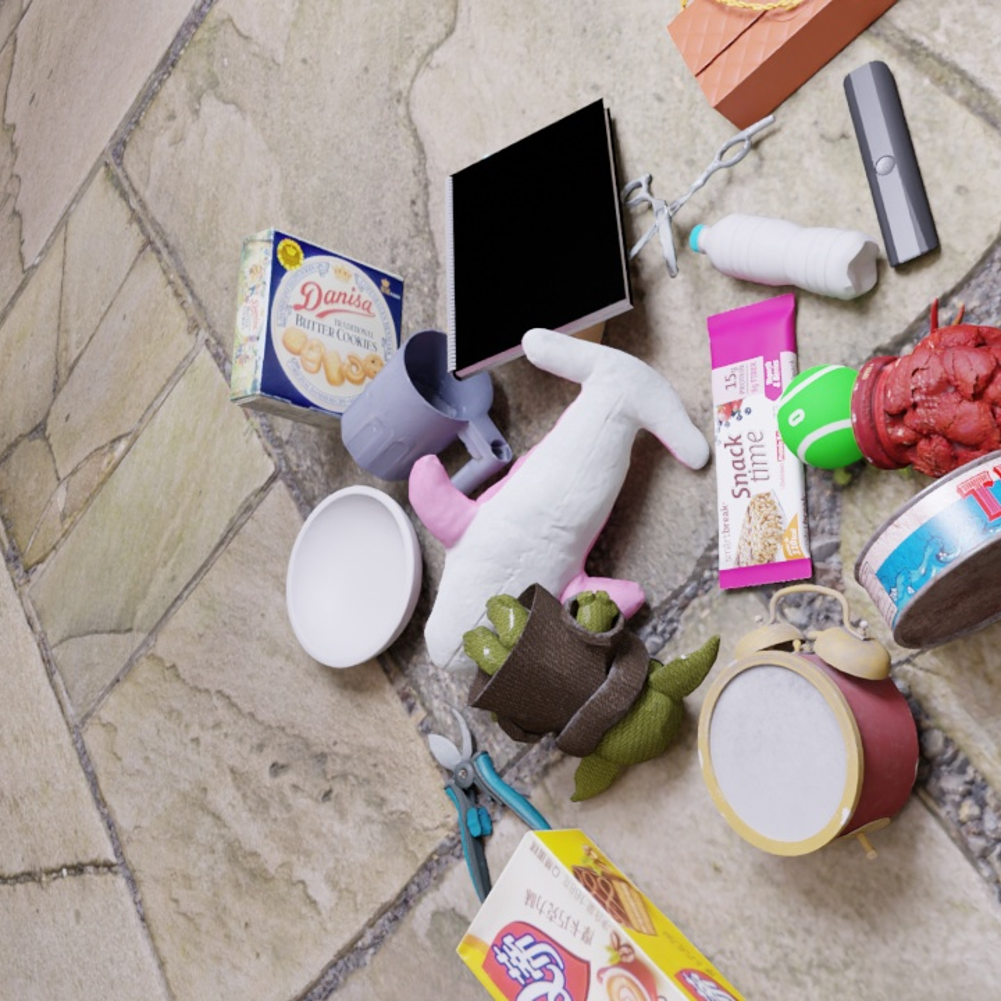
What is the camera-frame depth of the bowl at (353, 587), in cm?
105.8
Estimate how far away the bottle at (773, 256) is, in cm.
86.0
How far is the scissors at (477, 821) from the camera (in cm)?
95.0
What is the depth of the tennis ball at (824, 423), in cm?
80.4
